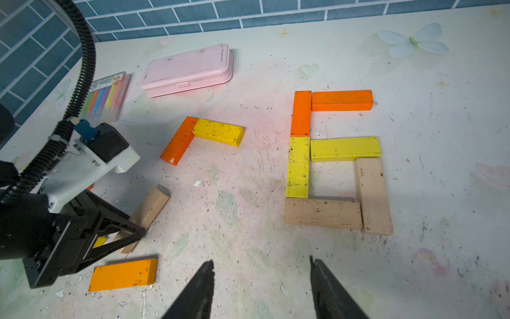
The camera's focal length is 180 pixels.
What is the projected distance from the fingertips to the yellow block at (335, 150) along the approach direction?
a) 0.173 m b) 0.095 m c) 0.053 m

a

What is the projected distance from the fingertips to the pink case at (200, 68) along the approach direction?
a) 0.350 m b) 0.598 m c) 0.205 m d) 0.120 m

a

What is the projected distance from the fingertips to the yellow bar at (298, 172) along the approach direction?
a) 0.156 m b) 0.296 m

a

What is the projected distance from the fingertips to the orange block at (342, 100) along the approach direction?
a) 0.238 m b) 0.131 m

a

Right or left: which way to slide the gripper toward the orange block at (342, 100)?
a) left b) right

b

aligned with the yellow bar at (298, 172) within 0.03 m?
a) No b) Yes

a

Give me the side offset to the yellow block at (335, 150), measured from the fingertips.
a) left by 0.108 m b) right by 0.108 m

b

Report the horizontal and vertical correction that brings the gripper in line with the pink case at (200, 68).
a) left by 0.120 m / down by 0.090 m b) right by 0.120 m / up by 0.090 m c) left by 0.120 m / up by 0.090 m d) right by 0.120 m / down by 0.090 m

c

